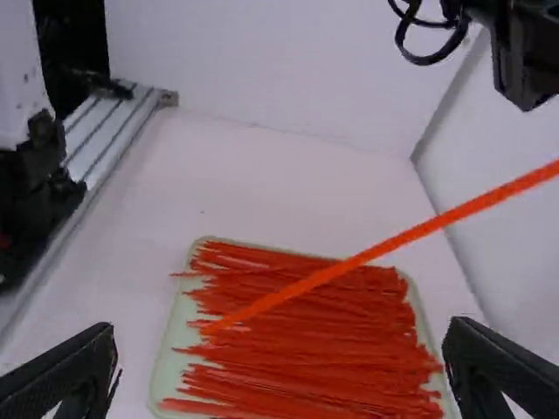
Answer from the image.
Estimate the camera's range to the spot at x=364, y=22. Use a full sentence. Along the camera's viewing axis, the spot at x=364, y=22 is 0.711 m out.
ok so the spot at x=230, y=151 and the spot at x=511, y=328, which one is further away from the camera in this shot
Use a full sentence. In terms of distance to the camera, between the spot at x=230, y=151 and the spot at x=511, y=328 the larger belongs to the spot at x=230, y=151.
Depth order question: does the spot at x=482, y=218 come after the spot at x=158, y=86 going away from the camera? No.
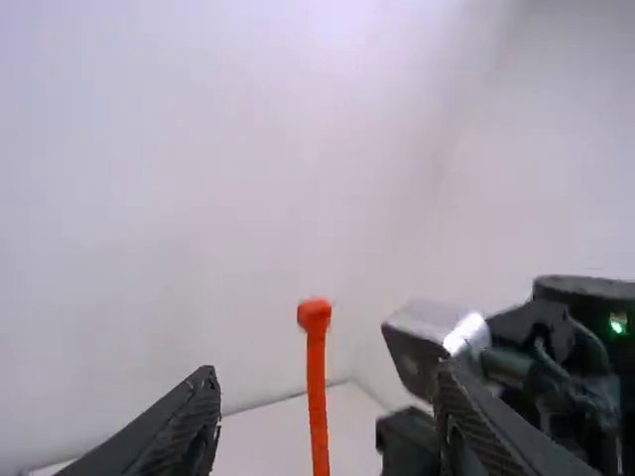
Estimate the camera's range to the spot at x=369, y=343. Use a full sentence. Along the camera's viewing axis, the spot at x=369, y=343 is 1.086 m out.
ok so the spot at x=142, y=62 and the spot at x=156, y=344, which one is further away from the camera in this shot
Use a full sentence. In terms of distance to the camera, between the spot at x=142, y=62 and the spot at x=156, y=344 the larger belongs to the spot at x=156, y=344.
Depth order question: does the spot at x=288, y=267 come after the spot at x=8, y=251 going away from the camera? Yes.
